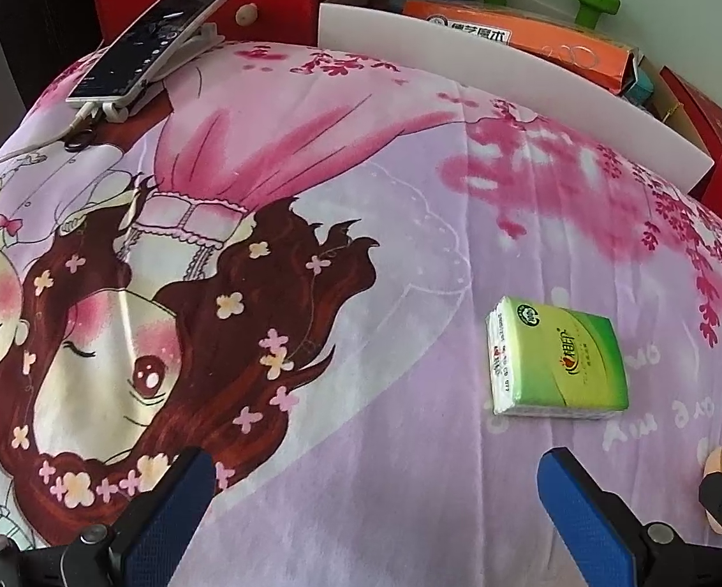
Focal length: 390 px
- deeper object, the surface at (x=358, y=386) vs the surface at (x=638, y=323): The surface at (x=638, y=323).
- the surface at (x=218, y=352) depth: 15.4cm.
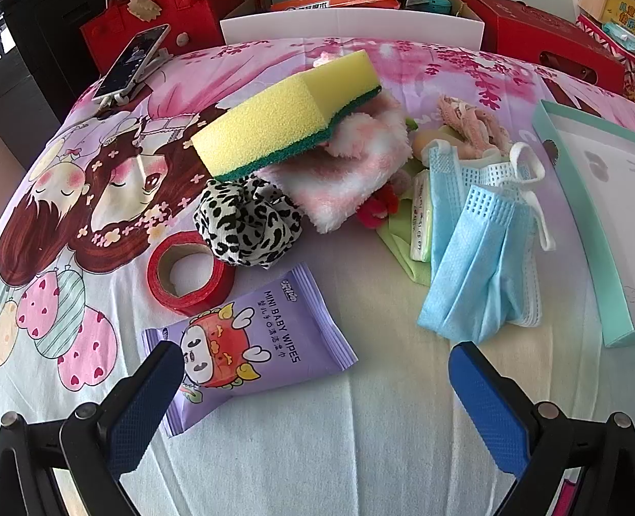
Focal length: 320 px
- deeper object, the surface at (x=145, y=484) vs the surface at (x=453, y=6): The surface at (x=453, y=6).
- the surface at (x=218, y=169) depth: 14.1cm.
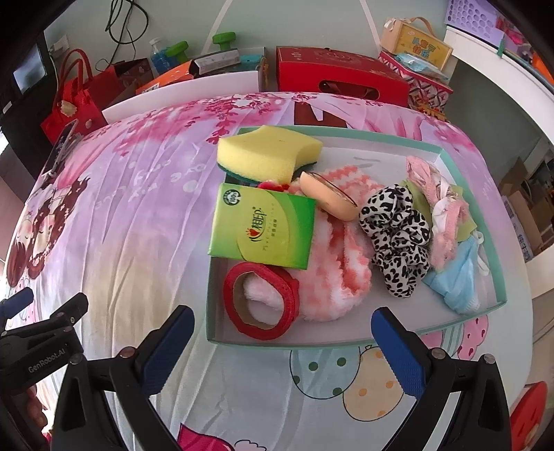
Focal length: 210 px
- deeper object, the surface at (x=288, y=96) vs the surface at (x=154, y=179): The surface at (x=288, y=96).
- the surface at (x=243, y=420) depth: 12.3cm.
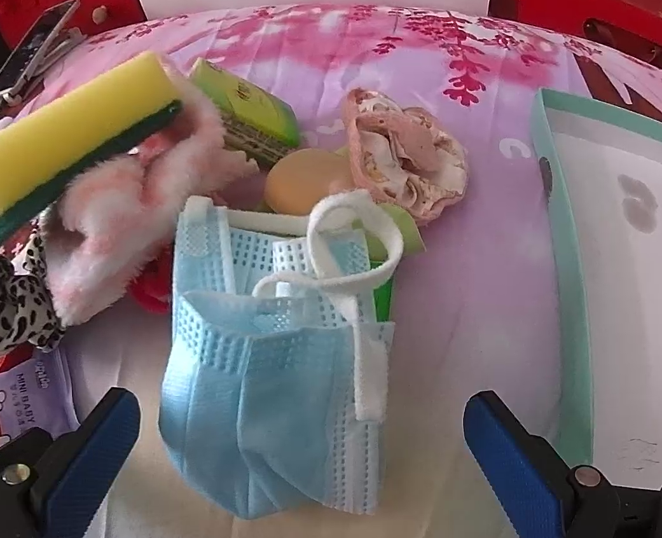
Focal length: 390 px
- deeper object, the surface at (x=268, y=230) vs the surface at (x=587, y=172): The surface at (x=587, y=172).
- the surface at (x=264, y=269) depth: 10.3cm.
